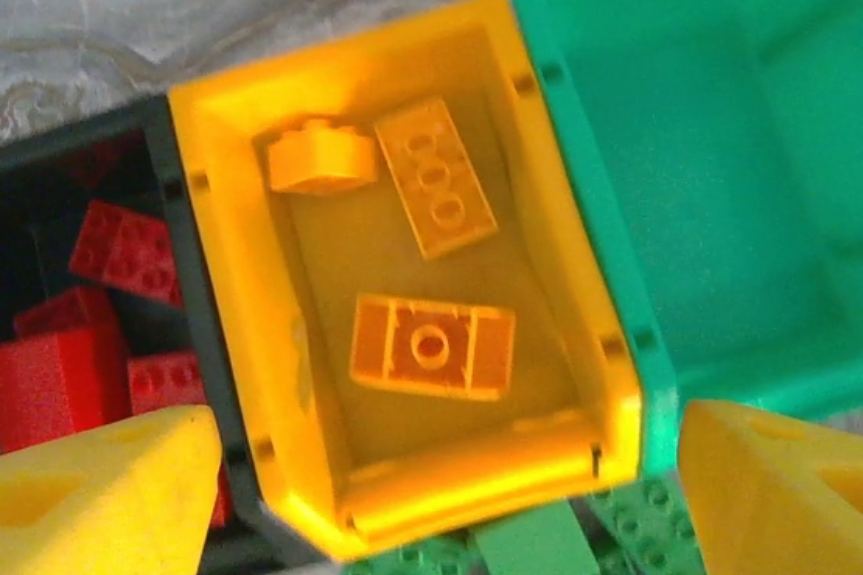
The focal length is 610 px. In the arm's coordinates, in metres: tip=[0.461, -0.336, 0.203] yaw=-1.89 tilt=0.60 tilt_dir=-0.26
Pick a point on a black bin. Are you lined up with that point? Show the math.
Black bin: at (27, 285)
Spot straight below the gripper: (462, 358)
Error right in the image ~ -0.195 m
Error up in the image ~ 0.027 m
Image right, in the arm's axes = (cos(yaw), sin(yaw)) = (cos(-1.89), sin(-1.89)) = (-0.314, -0.949)
Image up, in the arm's axes = (-sin(yaw), cos(yaw)) = (0.949, -0.314)
Move = error right * image right + error up * image up = -0.195 * (-0.314, -0.949) + 0.027 * (0.949, -0.314) = (0.087, 0.177) m
Target = tip + move = (0.461, -0.336) + (0.087, 0.177) = (0.548, -0.159) m
Length of the move = sqrt(0.087**2 + 0.177**2) = 0.197 m
Lined up (within 0.02 m)? 0.197 >= 0.02, so no
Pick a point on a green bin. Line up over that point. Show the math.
Green bin: at (726, 160)
Spot straight below the gripper: (462, 358)
Error right in the image ~ 0.116 m
Error up in the image ~ 0.082 m
Image right, in the arm's axes = (cos(yaw), sin(yaw)) = (cos(-1.89), sin(-1.89)) = (-0.314, -0.949)
Image up, in the arm's axes = (-sin(yaw), cos(yaw)) = (0.949, -0.314)
Move = error right * image right + error up * image up = 0.116 * (-0.314, -0.949) + 0.082 * (0.949, -0.314) = (0.041, -0.136) m
Target = tip + move = (0.461, -0.336) + (0.041, -0.136) = (0.502, -0.472) m
Length of the move = sqrt(0.041**2 + (-0.136)**2) = 0.142 m
Lined up to begin with (within 0.02 m)? 0.142 >= 0.02, so no
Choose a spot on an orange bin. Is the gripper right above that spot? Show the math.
Orange bin: at (237, 348)
Spot straight below the gripper: (462, 358)
Error right in the image ~ -0.071 m
Error up in the image ~ 0.006 m
Image right, in the arm's axes = (cos(yaw), sin(yaw)) = (cos(-1.89), sin(-1.89)) = (-0.314, -0.949)
Image up, in the arm's axes = (-sin(yaw), cos(yaw)) = (0.949, -0.314)
Move = error right * image right + error up * image up = -0.071 * (-0.314, -0.949) + 0.006 * (0.949, -0.314) = (0.028, 0.065) m
Target = tip + move = (0.461, -0.336) + (0.028, 0.065) = (0.489, -0.271) m
Length of the move = sqrt(0.028**2 + 0.065**2) = 0.071 m
Lined up (within 0.02 m)? 0.071 >= 0.02, so no
